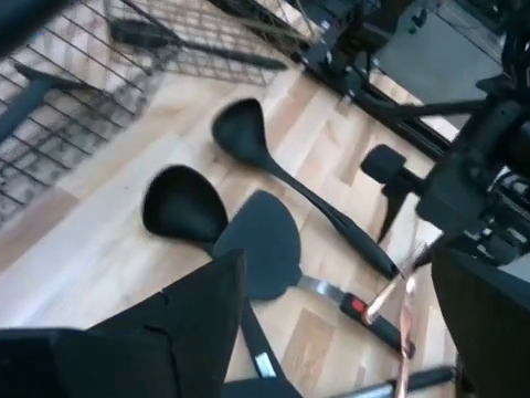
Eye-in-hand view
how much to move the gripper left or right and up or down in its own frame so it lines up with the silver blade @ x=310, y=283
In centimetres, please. Left: 1.2 cm, then down: 18.8 cm.
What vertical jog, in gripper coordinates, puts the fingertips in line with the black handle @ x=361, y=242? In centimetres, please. Down: 16.7 cm.
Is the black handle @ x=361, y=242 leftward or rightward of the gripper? Right.
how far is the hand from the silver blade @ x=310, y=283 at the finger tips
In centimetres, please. Roughly 33.9 cm.
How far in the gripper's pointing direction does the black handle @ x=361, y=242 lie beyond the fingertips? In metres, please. Roughly 0.352 m.
